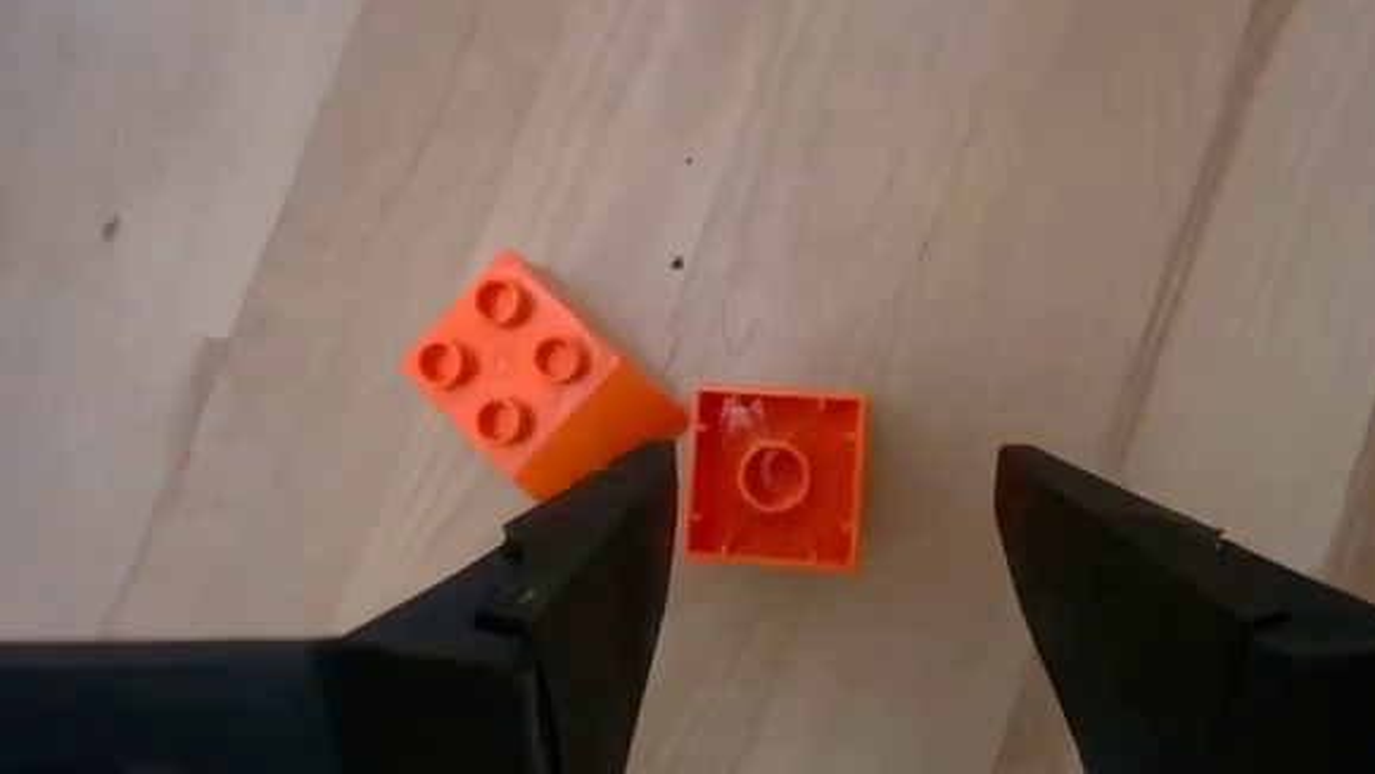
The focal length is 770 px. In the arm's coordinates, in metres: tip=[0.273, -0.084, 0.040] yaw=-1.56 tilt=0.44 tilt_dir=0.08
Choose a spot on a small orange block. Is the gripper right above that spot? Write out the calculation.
Small orange block: at (552, 402)
Where the gripper would land: (828, 473)
Error right in the image ≈ -0.052 m
Error up in the image ≈ 0.014 m
Image right, in the arm's axes = (cos(yaw), sin(yaw)) = (cos(-1.56), sin(-1.56)) = (0.011, -1.000)
Image up, in the arm's axes = (-sin(yaw), cos(yaw)) = (1.000, 0.011)
Move = error right · image right + error up · image up = -0.052 · (0.011, -1.000) + 0.014 · (1.000, 0.011) = (0.013, 0.052) m
Target = tip + move = (0.273, -0.084) + (0.013, 0.052) = (0.286, -0.032) m
Length of the move = √(0.013² + 0.052²) = 0.054 m
Lined up (within 0.02 m)? 0.054 ≥ 0.02, so no
